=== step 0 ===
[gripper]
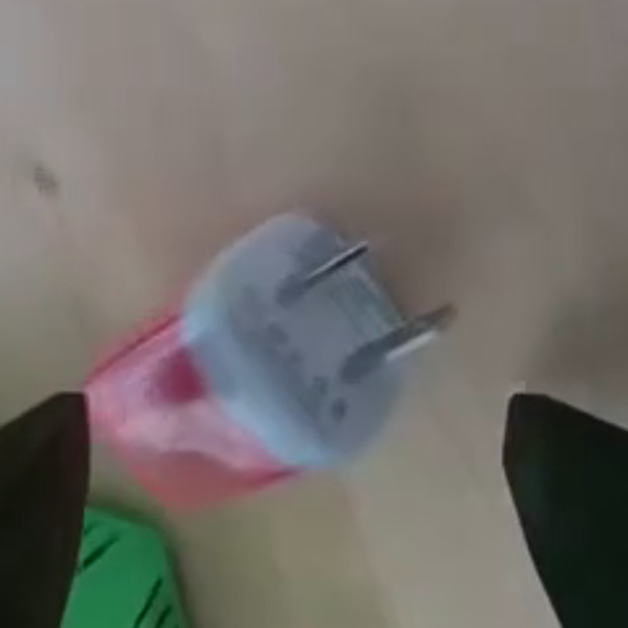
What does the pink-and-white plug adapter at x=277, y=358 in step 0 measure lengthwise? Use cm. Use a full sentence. A ruler laid along the pink-and-white plug adapter at x=277, y=358 in step 0 would read about 4.4 cm.
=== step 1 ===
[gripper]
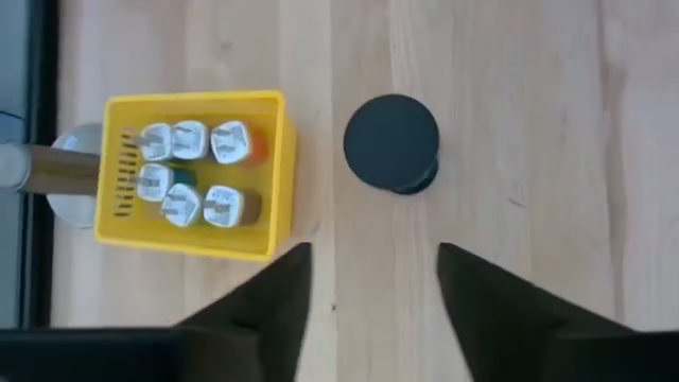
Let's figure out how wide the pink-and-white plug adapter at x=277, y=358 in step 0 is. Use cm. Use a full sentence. A grasp on the pink-and-white plug adapter at x=277, y=358 in step 0 requires a jaw opening of about 2.9 cm.
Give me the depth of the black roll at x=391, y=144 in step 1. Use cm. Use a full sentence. Measured from the camera, the black roll at x=391, y=144 in step 1 is 15.3 cm away.
